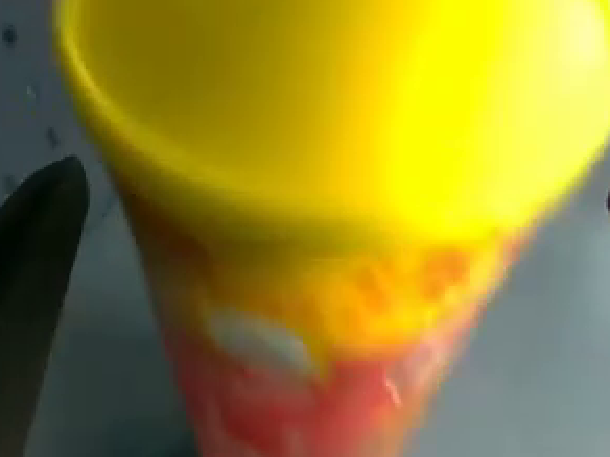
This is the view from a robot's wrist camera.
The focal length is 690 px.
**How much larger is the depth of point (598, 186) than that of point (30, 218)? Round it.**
about 22 cm

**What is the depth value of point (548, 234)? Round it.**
about 31 cm

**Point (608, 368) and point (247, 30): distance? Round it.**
about 25 cm

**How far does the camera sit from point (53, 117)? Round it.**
about 26 cm

